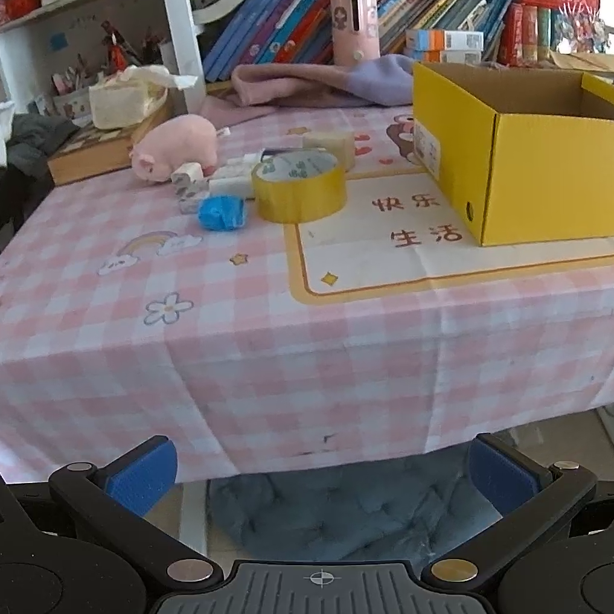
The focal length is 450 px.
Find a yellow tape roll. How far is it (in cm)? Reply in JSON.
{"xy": [300, 186], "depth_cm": 38.3}
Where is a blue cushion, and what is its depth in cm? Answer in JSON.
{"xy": [341, 511], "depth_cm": 87.3}
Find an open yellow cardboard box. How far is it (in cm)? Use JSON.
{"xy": [552, 167], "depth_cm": 30.7}
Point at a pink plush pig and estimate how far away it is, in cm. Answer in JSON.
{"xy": [178, 146], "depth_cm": 47.7}
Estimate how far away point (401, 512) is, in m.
0.856
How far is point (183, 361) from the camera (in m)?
0.319
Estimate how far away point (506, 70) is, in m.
0.435
